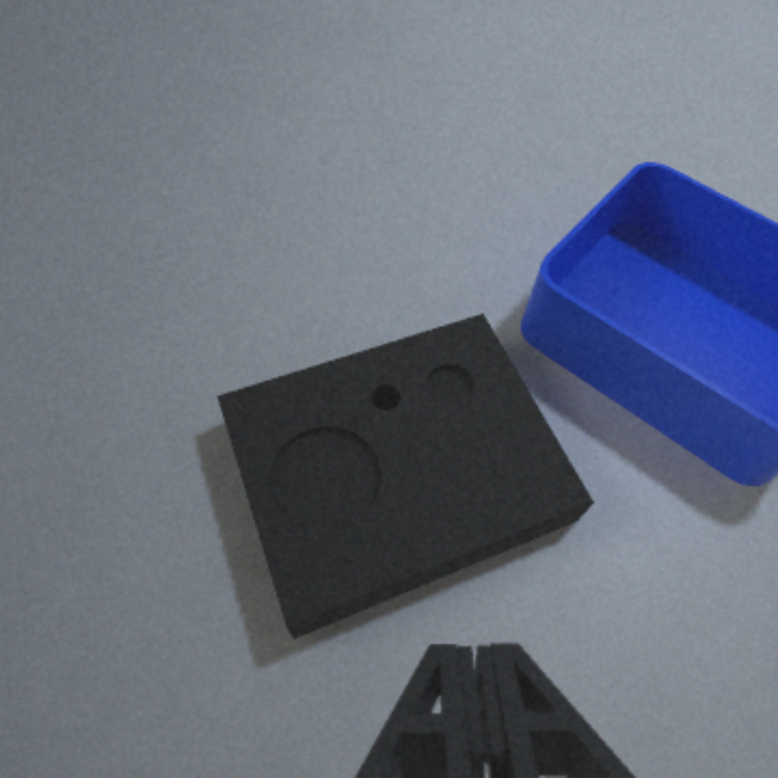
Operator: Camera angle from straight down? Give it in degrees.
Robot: 31
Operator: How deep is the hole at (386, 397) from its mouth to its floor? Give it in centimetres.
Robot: 1.4
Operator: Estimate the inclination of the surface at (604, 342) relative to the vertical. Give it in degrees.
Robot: 0
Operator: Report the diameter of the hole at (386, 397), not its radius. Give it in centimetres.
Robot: 1.1
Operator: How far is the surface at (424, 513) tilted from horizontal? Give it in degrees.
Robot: 0
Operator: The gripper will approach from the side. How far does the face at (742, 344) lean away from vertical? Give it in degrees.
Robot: 90
